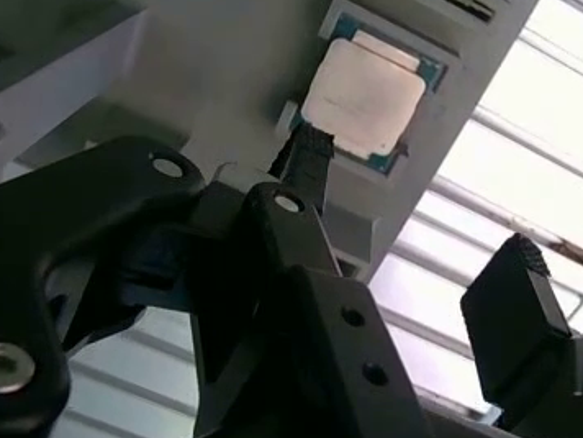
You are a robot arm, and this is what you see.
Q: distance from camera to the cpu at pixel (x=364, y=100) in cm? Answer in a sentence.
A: I'd say 27.0 cm.
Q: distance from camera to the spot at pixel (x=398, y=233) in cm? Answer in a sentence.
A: I'd say 31.4 cm.
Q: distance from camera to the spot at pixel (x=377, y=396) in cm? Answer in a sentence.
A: I'd say 7.6 cm.
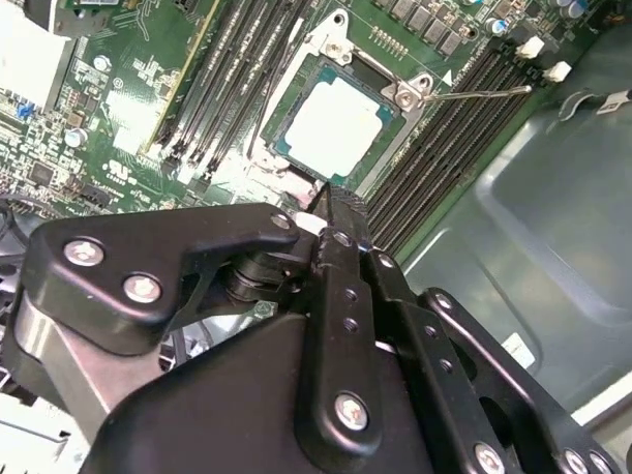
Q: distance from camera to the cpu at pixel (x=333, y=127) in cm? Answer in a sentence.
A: I'd say 22.3 cm.
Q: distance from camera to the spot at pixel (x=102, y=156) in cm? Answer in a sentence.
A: I'd say 23.4 cm.
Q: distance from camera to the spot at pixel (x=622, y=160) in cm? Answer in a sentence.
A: I'd say 17.2 cm.
